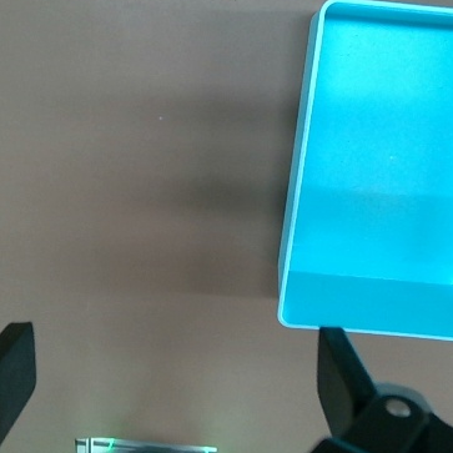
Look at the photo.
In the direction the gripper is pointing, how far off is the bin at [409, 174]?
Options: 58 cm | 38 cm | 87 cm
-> 38 cm
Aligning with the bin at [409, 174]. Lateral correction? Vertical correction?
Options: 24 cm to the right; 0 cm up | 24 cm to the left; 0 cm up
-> 24 cm to the right; 0 cm up
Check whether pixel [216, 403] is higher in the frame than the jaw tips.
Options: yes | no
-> no
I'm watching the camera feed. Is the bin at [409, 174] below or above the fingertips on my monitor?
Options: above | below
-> above
